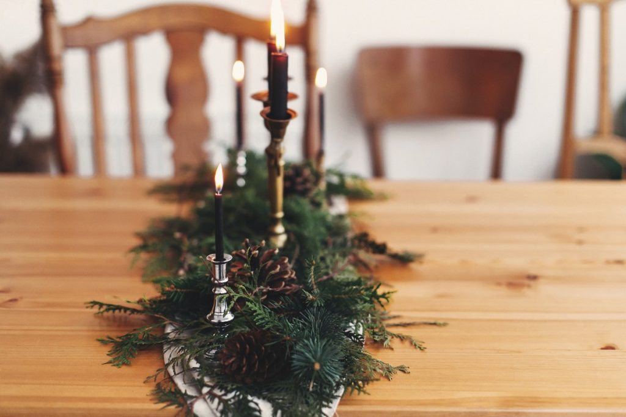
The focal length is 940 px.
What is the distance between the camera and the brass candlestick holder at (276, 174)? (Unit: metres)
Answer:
around 1.22 metres
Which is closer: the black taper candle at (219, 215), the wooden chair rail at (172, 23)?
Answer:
the black taper candle
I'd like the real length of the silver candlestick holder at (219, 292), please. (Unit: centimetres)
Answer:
around 8 centimetres
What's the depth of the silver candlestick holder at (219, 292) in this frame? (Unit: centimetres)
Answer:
around 103 centimetres
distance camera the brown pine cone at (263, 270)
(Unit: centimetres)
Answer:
around 106 centimetres
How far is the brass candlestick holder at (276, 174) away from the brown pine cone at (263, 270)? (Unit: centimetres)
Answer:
around 19 centimetres
